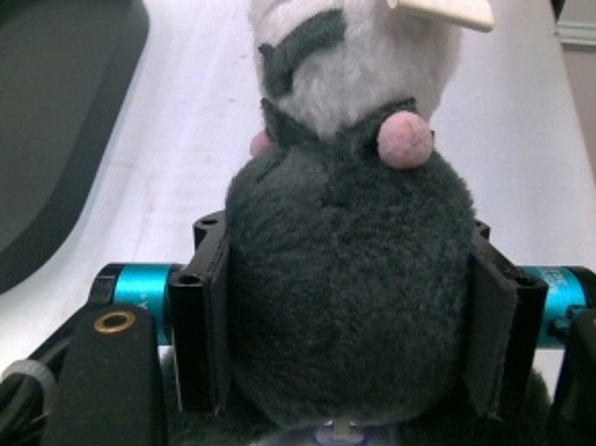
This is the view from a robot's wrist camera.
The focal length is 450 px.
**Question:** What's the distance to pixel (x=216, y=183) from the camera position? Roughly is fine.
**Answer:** Its depth is about 11 inches.

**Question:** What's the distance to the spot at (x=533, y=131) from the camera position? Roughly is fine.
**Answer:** About 11 inches.

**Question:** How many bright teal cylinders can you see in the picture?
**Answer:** Two

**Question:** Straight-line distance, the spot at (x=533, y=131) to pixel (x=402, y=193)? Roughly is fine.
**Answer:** About 10 inches, straight-line.

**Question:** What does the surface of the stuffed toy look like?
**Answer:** Soft and furry

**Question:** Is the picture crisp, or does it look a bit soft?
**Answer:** It looks a bit soft and grainy, though the main shapes are easy to make out.

